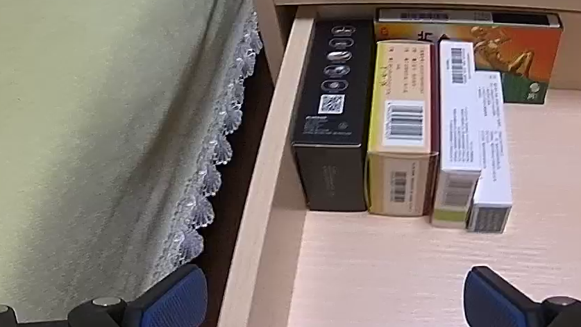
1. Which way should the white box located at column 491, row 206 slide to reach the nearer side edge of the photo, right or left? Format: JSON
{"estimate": "right"}
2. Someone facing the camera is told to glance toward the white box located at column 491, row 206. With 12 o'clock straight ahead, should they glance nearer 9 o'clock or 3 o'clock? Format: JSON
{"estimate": "9 o'clock"}
